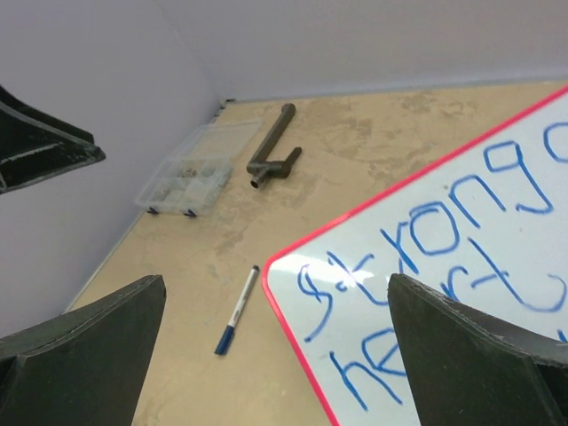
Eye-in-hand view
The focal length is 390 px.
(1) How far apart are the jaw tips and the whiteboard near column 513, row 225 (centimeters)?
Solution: That's about 26 cm.
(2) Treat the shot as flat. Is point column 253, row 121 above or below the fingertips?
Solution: Point column 253, row 121 appears above the fingertips in the shot.
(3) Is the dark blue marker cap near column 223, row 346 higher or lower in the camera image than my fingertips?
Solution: In the camera image, the dark blue marker cap near column 223, row 346 appears lower than the fingertips.
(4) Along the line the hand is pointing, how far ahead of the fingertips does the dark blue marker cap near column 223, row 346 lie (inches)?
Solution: The dark blue marker cap near column 223, row 346 is 6 in ahead.
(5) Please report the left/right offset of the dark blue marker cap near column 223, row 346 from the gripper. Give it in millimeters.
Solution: Maybe 74 mm left.
